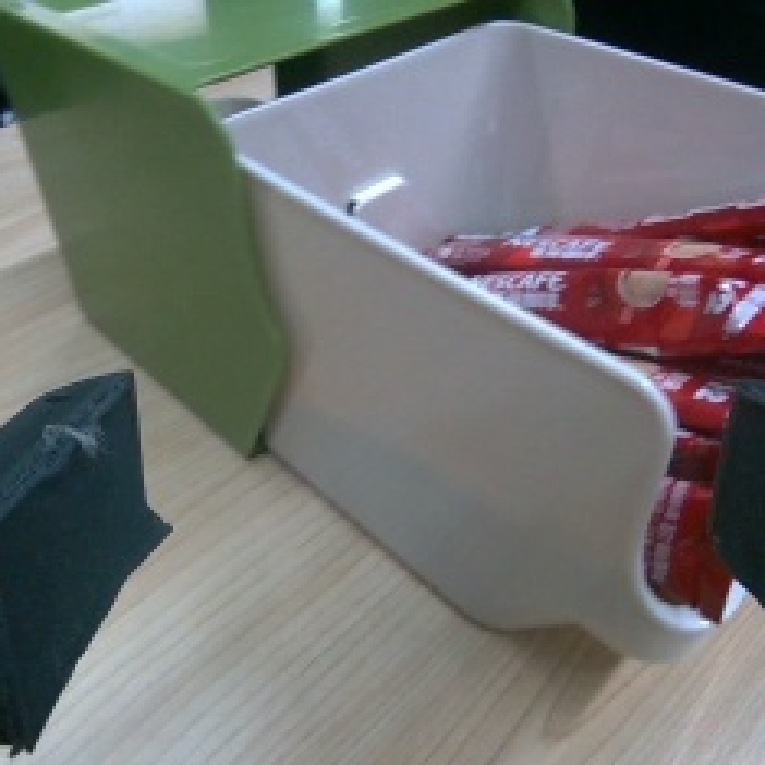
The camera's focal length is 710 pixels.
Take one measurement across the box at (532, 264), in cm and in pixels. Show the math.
Physical size ≈ 17.5 cm
Edge pixels: (438, 590), (596, 47)
Size in pixels = √((596 − 438)² + (590 − 47)²) = 566 px
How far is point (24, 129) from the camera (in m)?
0.250
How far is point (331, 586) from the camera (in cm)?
21.6
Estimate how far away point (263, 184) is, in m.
0.163
